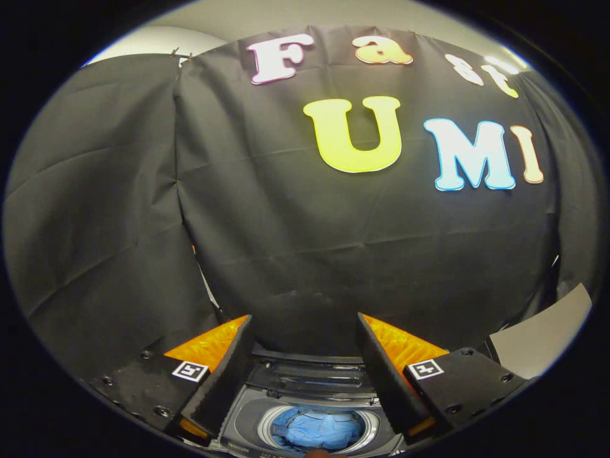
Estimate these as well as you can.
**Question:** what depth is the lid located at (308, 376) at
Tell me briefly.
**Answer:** Depth: 0.218 meters.

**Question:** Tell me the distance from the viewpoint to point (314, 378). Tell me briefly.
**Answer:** 0.219 meters, roughly.

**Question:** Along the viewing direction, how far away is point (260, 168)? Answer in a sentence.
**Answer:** The depth is 0.650 meters.

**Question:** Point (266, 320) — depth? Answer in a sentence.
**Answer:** It's 0.732 meters away.

